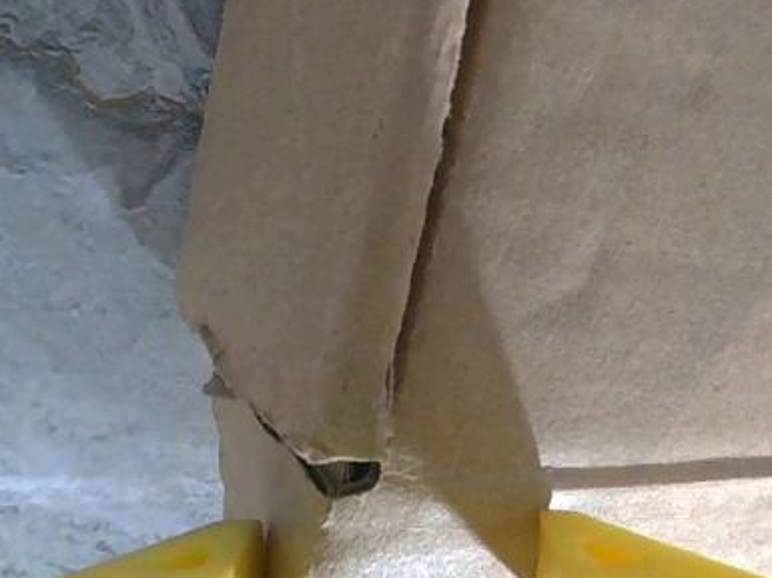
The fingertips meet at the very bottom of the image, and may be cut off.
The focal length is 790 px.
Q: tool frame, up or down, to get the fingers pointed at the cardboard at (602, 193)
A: up
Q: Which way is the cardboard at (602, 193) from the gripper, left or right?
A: right
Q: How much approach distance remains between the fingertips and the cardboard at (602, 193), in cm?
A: 1
